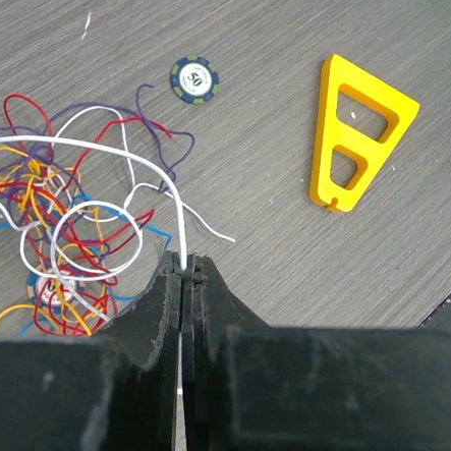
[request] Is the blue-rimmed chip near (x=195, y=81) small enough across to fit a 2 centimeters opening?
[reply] No
